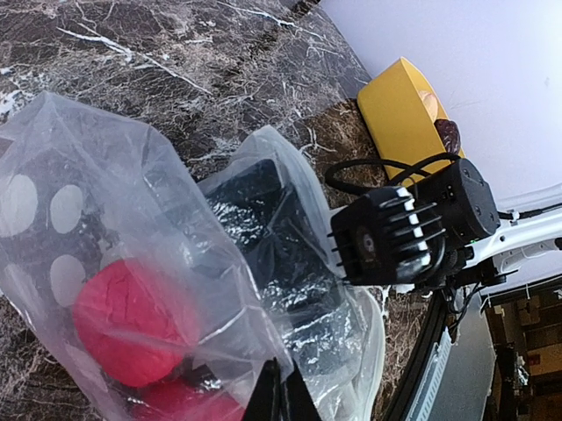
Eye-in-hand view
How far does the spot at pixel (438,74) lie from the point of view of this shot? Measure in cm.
61.3 cm or so.
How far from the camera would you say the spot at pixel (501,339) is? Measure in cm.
Around 264.2 cm.
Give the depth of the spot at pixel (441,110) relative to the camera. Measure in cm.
I'd estimate 56.3 cm.
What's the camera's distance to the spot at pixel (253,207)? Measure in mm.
166 mm from the camera.
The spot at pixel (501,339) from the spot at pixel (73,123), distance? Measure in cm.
Somewhere around 410.1 cm.
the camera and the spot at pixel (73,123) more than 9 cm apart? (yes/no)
yes
